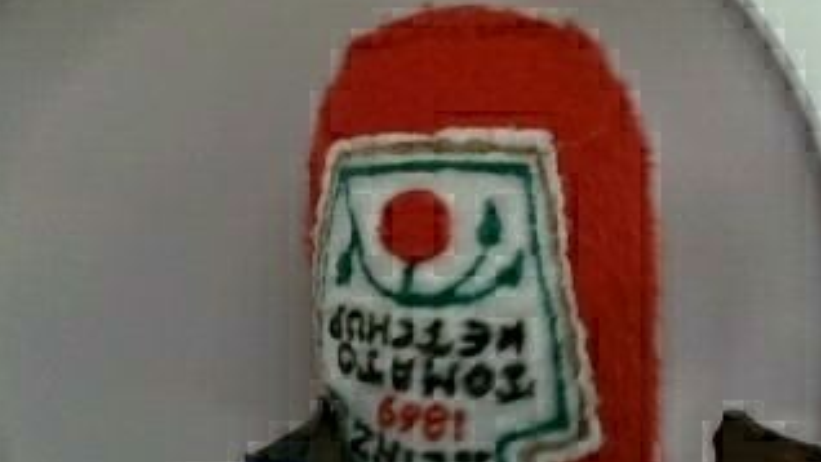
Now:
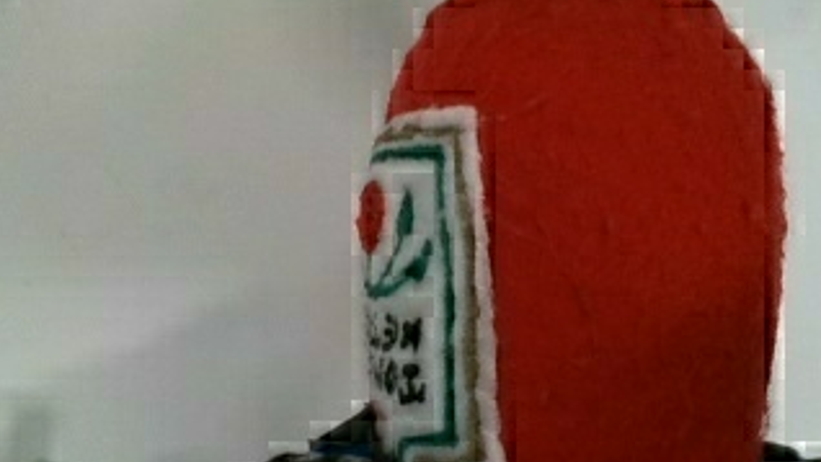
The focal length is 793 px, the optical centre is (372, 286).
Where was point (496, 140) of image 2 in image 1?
moved
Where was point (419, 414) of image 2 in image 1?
moved
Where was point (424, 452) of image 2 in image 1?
moved
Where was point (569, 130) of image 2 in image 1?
moved
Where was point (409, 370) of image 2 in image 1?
moved
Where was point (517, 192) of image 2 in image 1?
moved
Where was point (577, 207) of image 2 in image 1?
moved
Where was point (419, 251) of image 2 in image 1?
moved
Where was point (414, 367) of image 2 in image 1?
moved
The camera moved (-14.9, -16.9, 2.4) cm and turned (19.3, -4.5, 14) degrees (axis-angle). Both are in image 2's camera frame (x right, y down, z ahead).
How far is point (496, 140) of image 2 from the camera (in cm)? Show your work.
Same point in image 1: it moved, so can't triangulate
Depth by eye ~ 11.8 cm
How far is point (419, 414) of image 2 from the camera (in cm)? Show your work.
Same point in image 1: it moved, so can't triangulate
Depth by eye ~ 12.7 cm
